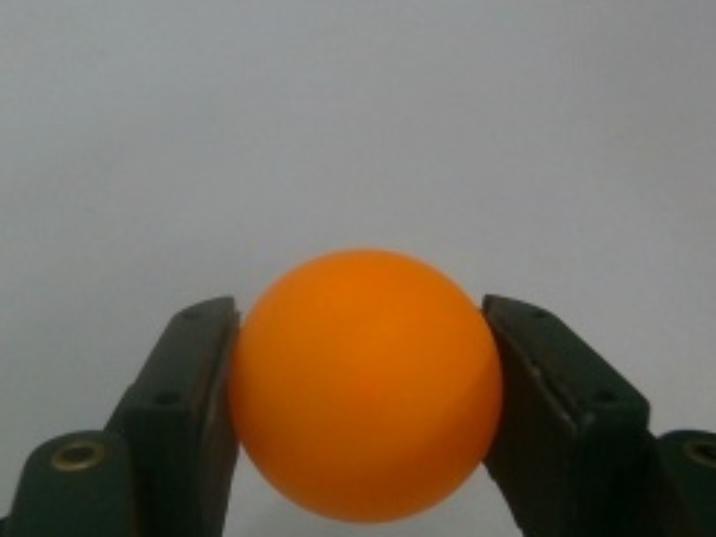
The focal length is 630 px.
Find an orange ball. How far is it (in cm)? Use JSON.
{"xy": [368, 365], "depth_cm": 6.8}
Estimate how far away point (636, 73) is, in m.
0.31
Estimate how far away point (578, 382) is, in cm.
7.2
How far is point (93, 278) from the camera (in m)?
0.19
